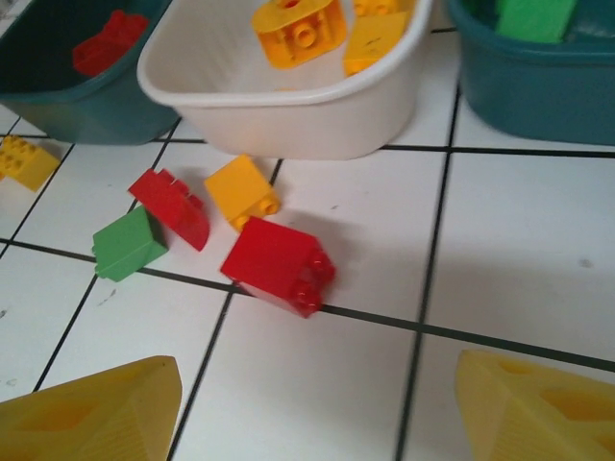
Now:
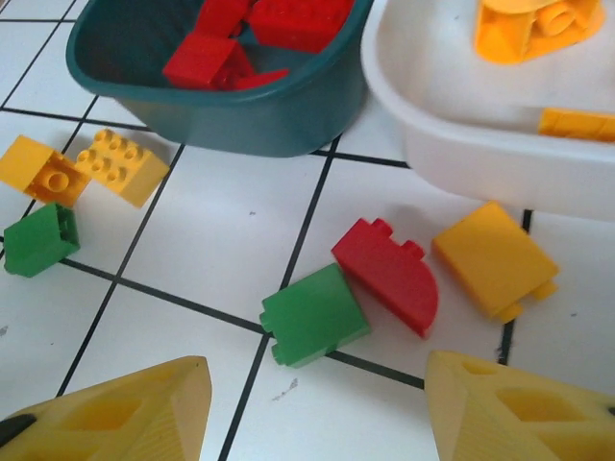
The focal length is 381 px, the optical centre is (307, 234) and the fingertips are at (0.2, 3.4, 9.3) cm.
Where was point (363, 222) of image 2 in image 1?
[151, 172]
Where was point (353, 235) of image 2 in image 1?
[143, 181]
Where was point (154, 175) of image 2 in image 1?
[46, 166]
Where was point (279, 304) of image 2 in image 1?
[102, 236]
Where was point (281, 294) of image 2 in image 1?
[105, 229]
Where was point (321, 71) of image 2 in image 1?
[117, 72]
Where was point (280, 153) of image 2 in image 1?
[125, 140]
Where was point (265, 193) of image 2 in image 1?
[119, 171]
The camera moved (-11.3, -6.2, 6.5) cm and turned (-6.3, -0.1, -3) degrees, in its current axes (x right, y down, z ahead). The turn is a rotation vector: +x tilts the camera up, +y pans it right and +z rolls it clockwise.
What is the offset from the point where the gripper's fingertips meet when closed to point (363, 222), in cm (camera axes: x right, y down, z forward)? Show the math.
In image 1: (151, 172)
Lens distortion: small
With the camera's turn undone = (151, 172) rotated by (6.3, 0.1, 3) degrees = (152, 120)
Disparity in x = 152 - 363 = -211 px
Pixels from centre = 152 - 307 = -155 px
Depth = (focal length · move right - pixels from centre · move ahead) / disparity = (381 · (-11.3) - (-155) · 6.5) / (-211) = (-4305.3 - (-1007.5)) / (-211) = -3297.8 / (-211) = 15.6 cm
Right of the camera = (x - centre x) · depth / focal length = (363 - 307) · 15.6 / 381 = 2.3 cm
Down from the camera = (y - centre y) · depth / focal length = (222 - 234) · 15.6 / 381 = -0.5 cm
From the fingertips = (right, down, depth) - fingertips = (2.3, -0.5, 15.6) - (0.2, 3.4, 9.3) = (2.1, -3.9, 6.3) cm
Is that point where the fingertips would close? no
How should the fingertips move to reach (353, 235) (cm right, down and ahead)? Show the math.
In image 1: (143, 181)
Lens distortion: small
With the camera's turn undone = (143, 181) rotated by (6.3, 0.1, 3) degrees = (144, 129)
Disparity in x = 144 - 353 = -209 px
Pixels from centre = 144 - 307 = -163 px
Depth = (focal length · move right - pixels from centre · move ahead) / disparity = (381 · (-11.3) - (-163) · 6.5) / (-209) = (-4305.3 - (-1059.5)) / (-209) = -3245.8 / (-209) = 15.5 cm
Right of the camera = (x - centre x) · depth / focal length = (353 - 307) · 15.5 / 381 = 1.9 cm
Down from the camera = (y - centre y) · depth / focal length = (235 - 234) · 15.5 / 381 = 0.0 cm
From the fingertips = (right, down, depth) - fingertips = (1.9, 0.0, 15.5) - (0.2, 3.4, 9.3) = (1.7, -3.4, 6.2) cm
Is that point where the fingertips would close? no
